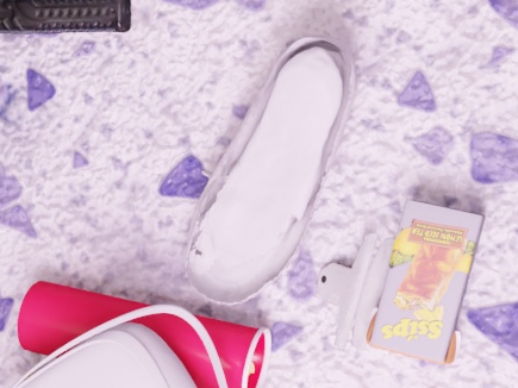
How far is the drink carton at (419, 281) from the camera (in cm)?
89.6
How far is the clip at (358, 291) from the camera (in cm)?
93.1
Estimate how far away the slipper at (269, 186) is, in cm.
92.0
